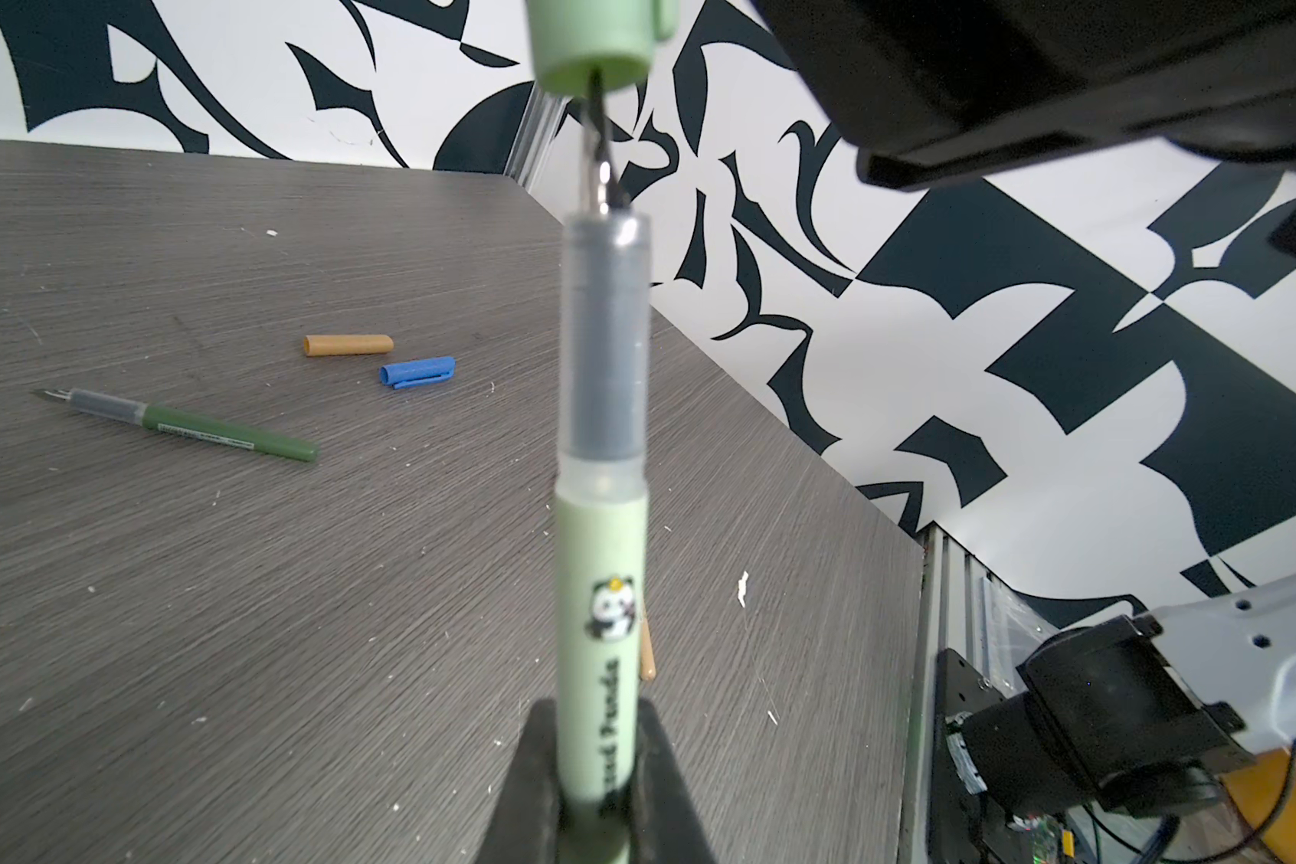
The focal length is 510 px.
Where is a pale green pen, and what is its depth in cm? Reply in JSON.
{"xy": [603, 557], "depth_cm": 5.9}
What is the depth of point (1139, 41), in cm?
5.5
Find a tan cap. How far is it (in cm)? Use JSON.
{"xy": [348, 345], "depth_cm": 35.9}
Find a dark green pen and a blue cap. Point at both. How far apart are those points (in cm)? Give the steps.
Dark green pen: at (192, 427), depth ~ 26.8 cm
Blue cap: at (418, 372), depth ~ 37.3 cm
Difference across the image ~ 9.3 cm
Depth difference = 37.3 - 26.8 = 10.5 cm
Distance = sqrt(difference across the image**2 + depth difference**2) = sqrt(9.3**2 + 10.5**2) = 14.0 cm
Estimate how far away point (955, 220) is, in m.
0.53
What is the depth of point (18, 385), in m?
0.25
